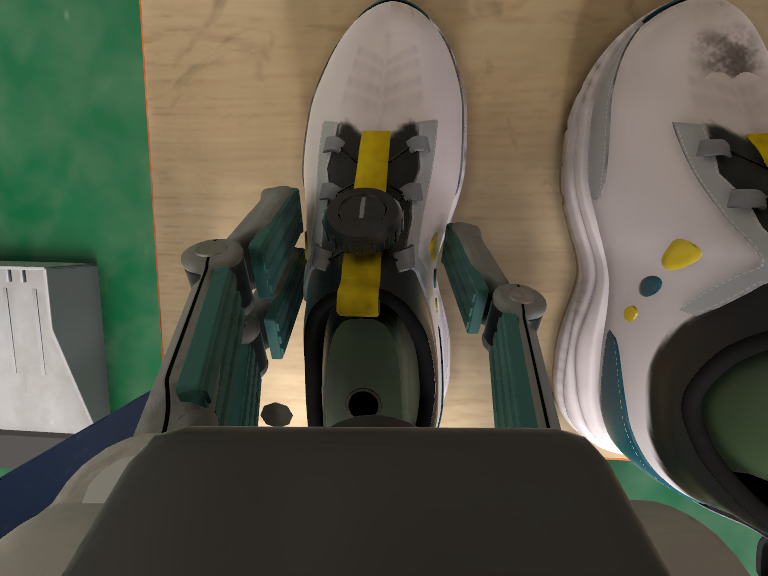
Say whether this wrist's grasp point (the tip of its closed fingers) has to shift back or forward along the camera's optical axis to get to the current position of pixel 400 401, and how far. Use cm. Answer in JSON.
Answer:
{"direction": "back", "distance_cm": 2.3}

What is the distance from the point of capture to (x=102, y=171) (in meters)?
0.31

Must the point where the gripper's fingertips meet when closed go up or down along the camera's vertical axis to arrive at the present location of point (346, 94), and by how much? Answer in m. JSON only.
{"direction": "up", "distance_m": 0.069}

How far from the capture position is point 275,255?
0.344ft

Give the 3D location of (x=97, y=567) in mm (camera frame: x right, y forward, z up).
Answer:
(-14, 16, -13)

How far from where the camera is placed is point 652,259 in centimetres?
14.2

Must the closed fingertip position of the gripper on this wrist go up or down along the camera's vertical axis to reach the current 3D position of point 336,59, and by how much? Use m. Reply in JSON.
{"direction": "up", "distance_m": 0.090}

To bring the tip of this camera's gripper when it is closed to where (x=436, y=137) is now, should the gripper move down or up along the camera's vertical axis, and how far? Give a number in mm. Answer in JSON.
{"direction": "up", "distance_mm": 49}

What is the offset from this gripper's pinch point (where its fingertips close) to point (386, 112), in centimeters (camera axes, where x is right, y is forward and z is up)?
(0.5, 0.5, 5.9)

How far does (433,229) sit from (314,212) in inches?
1.78

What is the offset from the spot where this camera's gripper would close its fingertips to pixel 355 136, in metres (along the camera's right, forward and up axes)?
(-0.007, 0.001, 0.048)

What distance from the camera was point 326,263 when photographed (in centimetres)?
10.3

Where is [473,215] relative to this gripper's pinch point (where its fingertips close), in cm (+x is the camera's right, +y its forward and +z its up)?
(5.6, 6.9, 3.2)

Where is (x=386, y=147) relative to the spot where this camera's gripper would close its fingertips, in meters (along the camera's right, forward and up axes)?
(0.005, -0.005, 0.041)

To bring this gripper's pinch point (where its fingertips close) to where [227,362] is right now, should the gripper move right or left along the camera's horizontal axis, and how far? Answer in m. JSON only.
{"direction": "left", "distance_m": 0.028}

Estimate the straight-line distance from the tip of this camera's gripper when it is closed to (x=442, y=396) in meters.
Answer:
0.07

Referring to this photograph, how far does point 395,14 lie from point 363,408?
159 mm

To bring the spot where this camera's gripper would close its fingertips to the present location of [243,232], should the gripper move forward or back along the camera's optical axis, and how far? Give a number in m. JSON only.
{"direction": "back", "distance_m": 0.033}

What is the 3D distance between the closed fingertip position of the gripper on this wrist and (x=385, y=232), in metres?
0.04
